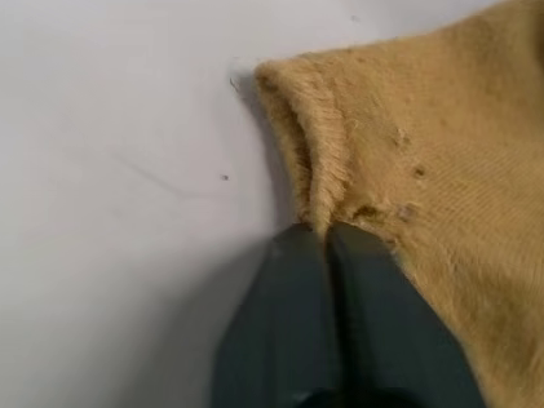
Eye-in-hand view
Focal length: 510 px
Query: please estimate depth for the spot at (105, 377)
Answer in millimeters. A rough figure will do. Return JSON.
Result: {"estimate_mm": 77}
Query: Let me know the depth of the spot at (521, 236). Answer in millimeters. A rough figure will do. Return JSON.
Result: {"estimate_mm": 114}
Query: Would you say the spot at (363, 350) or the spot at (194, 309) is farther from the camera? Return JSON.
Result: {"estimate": "spot at (194, 309)"}
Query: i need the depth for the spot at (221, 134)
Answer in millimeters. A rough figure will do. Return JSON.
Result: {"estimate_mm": 104}
